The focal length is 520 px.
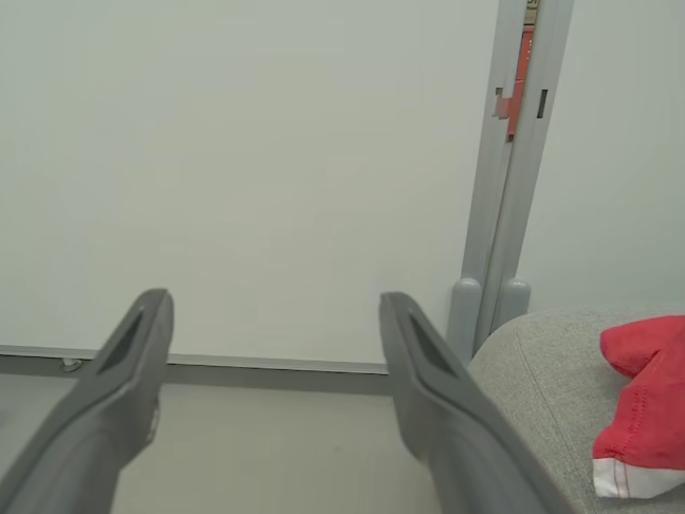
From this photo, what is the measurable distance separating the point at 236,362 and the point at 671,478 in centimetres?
65.1

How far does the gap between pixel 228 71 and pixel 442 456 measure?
2.163 feet

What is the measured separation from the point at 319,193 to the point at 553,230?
0.322 meters

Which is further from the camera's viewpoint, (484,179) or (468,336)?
(468,336)

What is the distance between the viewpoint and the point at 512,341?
497 mm

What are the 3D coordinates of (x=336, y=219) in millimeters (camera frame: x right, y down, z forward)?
(-10, -52, 746)

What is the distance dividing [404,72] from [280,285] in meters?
0.344

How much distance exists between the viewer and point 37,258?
76.0 cm

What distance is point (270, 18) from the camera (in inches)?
24.99

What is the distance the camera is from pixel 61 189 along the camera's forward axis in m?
0.715

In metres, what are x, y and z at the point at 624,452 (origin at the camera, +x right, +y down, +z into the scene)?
(0.153, 0.107, 0.307)

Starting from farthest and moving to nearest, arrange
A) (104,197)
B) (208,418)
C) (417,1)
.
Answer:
(208,418)
(104,197)
(417,1)

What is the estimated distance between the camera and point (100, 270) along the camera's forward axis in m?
0.771

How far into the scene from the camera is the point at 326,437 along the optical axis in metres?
0.798

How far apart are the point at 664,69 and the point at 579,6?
0.425 ft

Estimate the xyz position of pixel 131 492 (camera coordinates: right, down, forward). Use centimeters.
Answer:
(-28.8, 32.5, 66.9)

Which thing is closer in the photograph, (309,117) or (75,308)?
(309,117)

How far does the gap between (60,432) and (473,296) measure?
29.62 inches

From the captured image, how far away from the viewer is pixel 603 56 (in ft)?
2.194

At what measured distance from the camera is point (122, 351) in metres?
0.088

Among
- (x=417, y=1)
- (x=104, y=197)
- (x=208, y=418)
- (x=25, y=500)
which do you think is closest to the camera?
(x=25, y=500)

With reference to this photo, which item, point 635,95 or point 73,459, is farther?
point 635,95

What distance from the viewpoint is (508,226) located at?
0.759m
